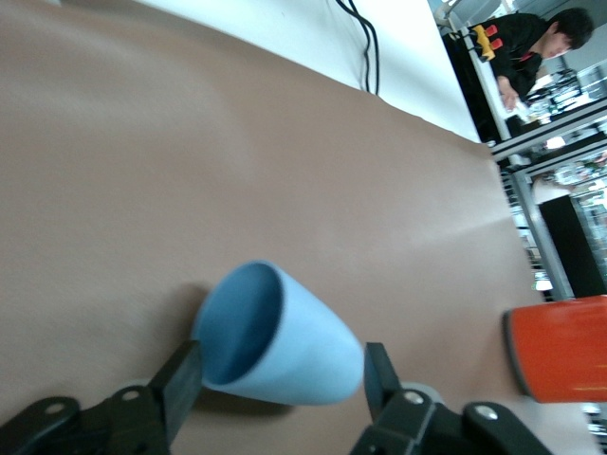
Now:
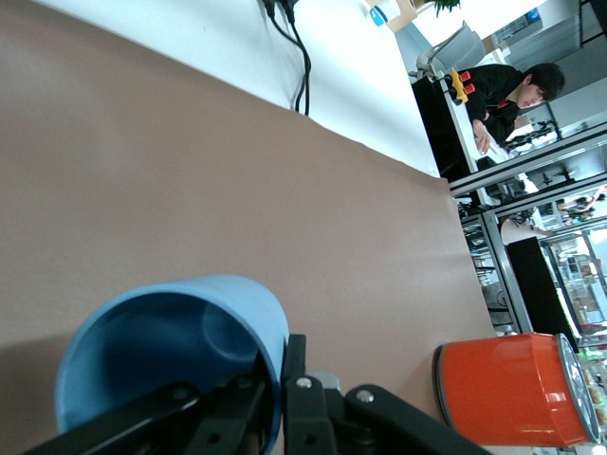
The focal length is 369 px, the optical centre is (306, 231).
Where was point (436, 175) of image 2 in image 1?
[477, 140]
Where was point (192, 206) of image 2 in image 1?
[311, 200]
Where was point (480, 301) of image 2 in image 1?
[527, 263]
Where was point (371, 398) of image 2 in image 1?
on the gripper
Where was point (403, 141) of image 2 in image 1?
[447, 108]
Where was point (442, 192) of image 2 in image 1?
[485, 158]
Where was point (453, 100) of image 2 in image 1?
[479, 57]
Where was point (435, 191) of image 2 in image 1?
[480, 157]
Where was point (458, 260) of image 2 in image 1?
[505, 225]
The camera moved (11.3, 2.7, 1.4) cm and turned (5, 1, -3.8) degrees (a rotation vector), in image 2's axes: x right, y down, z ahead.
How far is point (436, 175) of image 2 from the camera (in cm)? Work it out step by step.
Same point in image 1: (477, 140)
Lens distortion: small
Without the rotation = (477, 140) rotated by (-5, -1, 3.8) degrees = (471, 185)
Disparity in x = 471 - 436 = 35 px
Pixels from centre = 471 - 306 = 165 px
Depth = (focal length * move right - pixels from centre * move ahead) / disparity = (369 * 11.3 - 165 * 1.4) / 35 = (4169.7 - 231) / 35 = 3938.7 / 35 = 112.5 cm
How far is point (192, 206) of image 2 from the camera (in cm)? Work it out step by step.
Same point in image 1: (311, 200)
Lens distortion: small
Without the rotation = (311, 200) rotated by (-5, -1, 3.8) degrees = (306, 232)
Disparity in x = 306 - 192 = 114 px
Pixels from centre = 306 - 306 = 0 px
Depth = (focal length * move right - pixels from centre * move ahead) / disparity = (369 * 11.3 - 0 * 1.4) / 114 = (4169.7 - 0) / 114 = 4169.7 / 114 = 36.6 cm
